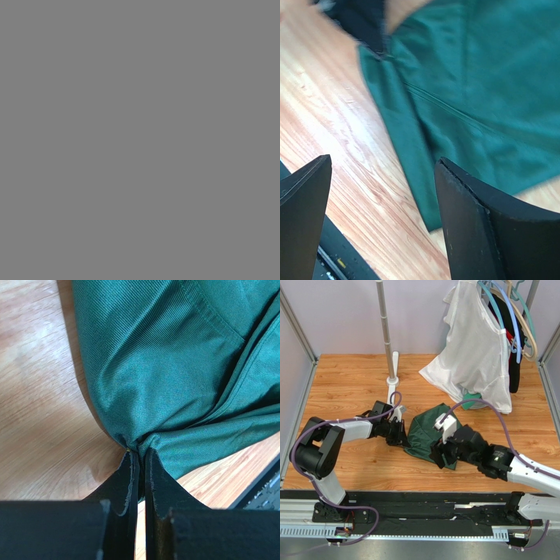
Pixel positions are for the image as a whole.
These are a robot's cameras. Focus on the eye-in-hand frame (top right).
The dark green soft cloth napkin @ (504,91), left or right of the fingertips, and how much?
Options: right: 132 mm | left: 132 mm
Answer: right: 132 mm
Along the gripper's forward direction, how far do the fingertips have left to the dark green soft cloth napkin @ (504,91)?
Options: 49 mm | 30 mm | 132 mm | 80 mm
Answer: 132 mm
